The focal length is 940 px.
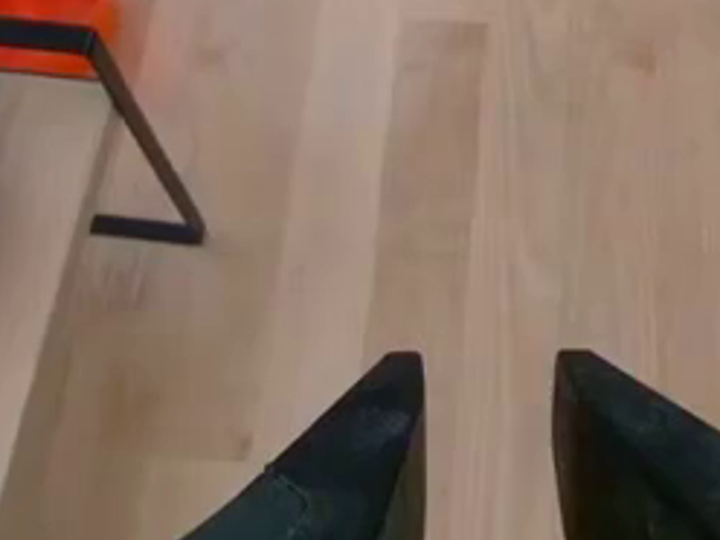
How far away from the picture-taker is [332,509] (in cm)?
6.8

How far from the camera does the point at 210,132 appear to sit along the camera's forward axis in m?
0.50

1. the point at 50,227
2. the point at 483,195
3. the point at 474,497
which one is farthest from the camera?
the point at 483,195

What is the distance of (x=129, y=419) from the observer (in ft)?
1.48

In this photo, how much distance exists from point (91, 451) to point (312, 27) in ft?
0.83

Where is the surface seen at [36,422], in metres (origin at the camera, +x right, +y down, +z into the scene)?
(-0.106, 0.050, 0.317)

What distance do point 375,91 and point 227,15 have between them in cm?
9.8

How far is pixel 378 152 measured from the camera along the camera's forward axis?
1.617 feet

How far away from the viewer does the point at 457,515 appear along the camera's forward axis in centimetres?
42.3

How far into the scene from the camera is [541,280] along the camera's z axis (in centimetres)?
46.1

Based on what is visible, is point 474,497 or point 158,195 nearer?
point 474,497

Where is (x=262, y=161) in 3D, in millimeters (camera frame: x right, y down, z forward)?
(-50, -57, 496)

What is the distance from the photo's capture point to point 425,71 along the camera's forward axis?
50.9cm

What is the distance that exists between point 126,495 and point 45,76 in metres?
0.19

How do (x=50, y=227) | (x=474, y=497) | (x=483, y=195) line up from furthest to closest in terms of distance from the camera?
(x=483, y=195), (x=474, y=497), (x=50, y=227)

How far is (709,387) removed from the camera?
436 millimetres

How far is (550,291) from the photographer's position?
0.46 metres

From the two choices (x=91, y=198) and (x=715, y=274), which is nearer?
(x=91, y=198)

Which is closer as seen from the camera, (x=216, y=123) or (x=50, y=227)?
(x=50, y=227)

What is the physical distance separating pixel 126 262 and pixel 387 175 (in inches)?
5.49

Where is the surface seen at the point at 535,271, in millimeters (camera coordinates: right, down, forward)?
(87, 0, 463)

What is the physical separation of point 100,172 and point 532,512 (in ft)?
0.78

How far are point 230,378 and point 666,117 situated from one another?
0.26 meters
